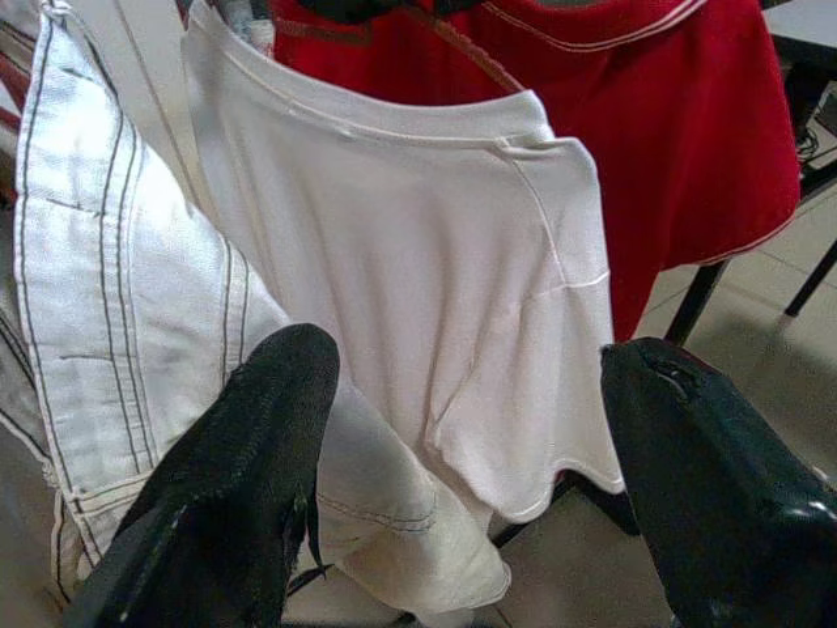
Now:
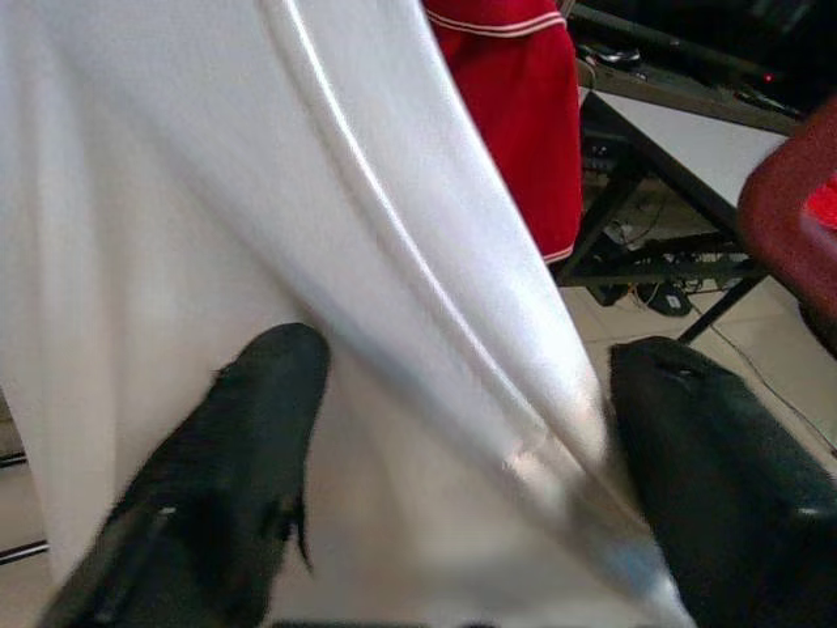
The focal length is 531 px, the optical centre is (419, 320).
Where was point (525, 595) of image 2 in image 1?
out of view
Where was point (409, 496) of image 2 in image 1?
out of view
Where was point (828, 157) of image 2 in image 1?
out of view
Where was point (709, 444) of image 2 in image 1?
on the gripper
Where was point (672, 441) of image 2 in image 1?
on the gripper
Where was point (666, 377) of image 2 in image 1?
on the gripper
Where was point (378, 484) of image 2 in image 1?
out of view
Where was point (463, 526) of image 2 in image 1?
out of view
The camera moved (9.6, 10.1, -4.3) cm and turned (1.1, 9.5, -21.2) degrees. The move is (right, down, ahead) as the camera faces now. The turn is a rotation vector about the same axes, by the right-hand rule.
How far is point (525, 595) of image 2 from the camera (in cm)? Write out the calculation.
In image 1: out of view, so can't triangulate
Depth ~ 10.8 cm
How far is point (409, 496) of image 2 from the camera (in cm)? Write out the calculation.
In image 1: out of view, so can't triangulate
Depth ~ 10.8 cm
